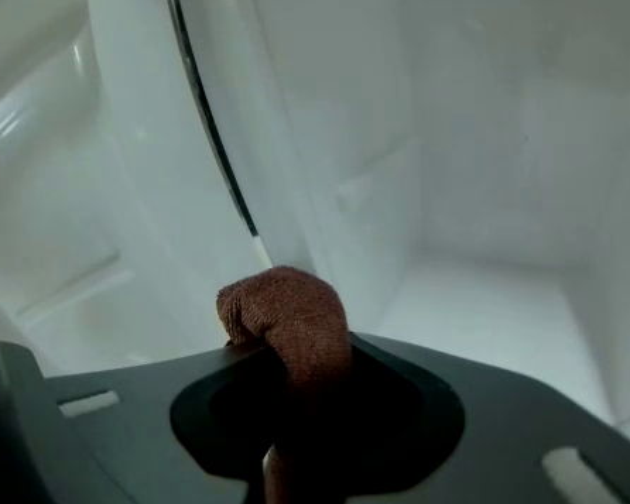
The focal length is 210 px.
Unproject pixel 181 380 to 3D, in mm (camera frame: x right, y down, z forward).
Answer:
(-40, 40, 55)

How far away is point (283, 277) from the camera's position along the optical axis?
9.4 cm

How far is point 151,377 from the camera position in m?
0.053

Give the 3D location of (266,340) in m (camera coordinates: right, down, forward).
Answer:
(-0.020, 0.038, 0.087)

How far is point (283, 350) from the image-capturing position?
83mm

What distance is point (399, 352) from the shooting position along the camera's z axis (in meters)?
0.076

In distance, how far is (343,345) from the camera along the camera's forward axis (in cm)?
8.7

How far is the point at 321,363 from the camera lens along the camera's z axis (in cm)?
8.2

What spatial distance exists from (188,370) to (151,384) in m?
0.013

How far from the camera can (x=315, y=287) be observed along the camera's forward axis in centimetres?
9.4

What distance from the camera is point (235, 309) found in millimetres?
90

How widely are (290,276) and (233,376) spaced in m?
0.046

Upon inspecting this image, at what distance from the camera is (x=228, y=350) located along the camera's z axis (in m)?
0.080

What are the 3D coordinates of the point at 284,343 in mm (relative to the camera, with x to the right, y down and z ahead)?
(-12, 37, 83)
